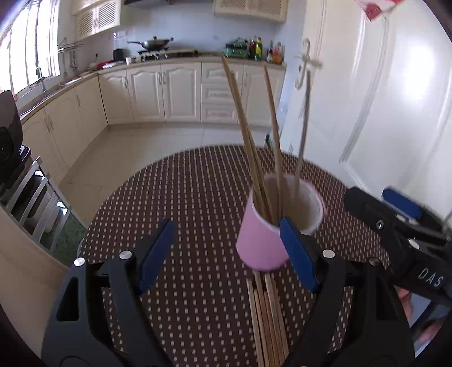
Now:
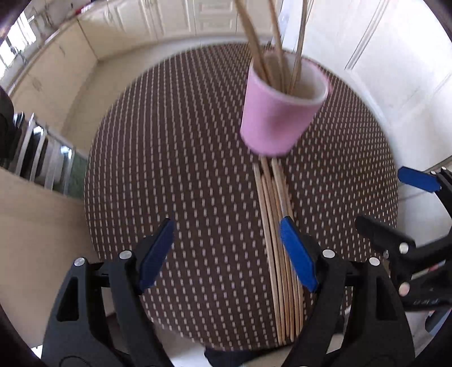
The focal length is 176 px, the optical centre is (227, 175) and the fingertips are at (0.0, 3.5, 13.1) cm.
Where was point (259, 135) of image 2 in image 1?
[253, 253]
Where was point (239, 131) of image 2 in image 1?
[235, 246]
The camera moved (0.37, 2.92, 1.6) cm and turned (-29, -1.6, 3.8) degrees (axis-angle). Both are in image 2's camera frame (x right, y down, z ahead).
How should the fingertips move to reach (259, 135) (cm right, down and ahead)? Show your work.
Match in image 1: (253, 253)
Lens distortion: too large to triangulate
Depth by eye ≈ 18.7 cm
Right of the camera = (x - centre x) · depth / focal length = (259 - 227) · 18.7 / 176 = 3.4 cm
Down from the camera = (y - centre y) · depth / focal length = (135 - 175) · 18.7 / 176 = -4.2 cm
Offset = (right, down, depth) - fingertips = (3.4, -4.2, 18.7) - (0.0, 3.5, 13.1) = (3.4, -7.7, 5.6) cm
Would closing now pinch that exact spot? no
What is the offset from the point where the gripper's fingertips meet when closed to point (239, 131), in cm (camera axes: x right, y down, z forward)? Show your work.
Match in image 1: (235, 246)
Lens distortion: too large to triangulate
Depth by eye ≈ 21.7 cm
Right of the camera ≈ 1.5 cm
Down from the camera ≈ -5.6 cm
Offset = (right, down, depth) - fingertips = (1.5, -5.6, 21.7) - (0.0, 3.5, 13.1) = (1.5, -9.1, 8.6) cm
Would closing now pinch that exact spot? no
